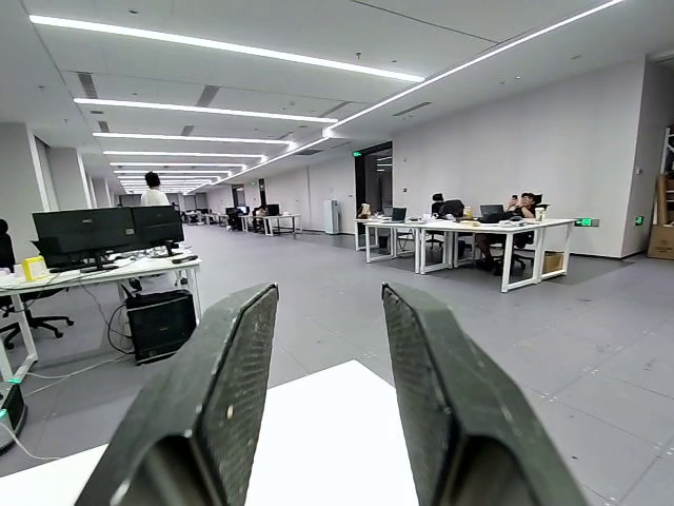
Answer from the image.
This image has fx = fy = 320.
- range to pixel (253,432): 77 mm
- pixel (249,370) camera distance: 74 mm
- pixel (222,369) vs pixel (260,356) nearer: pixel (222,369)
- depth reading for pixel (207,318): 72 mm
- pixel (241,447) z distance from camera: 70 mm
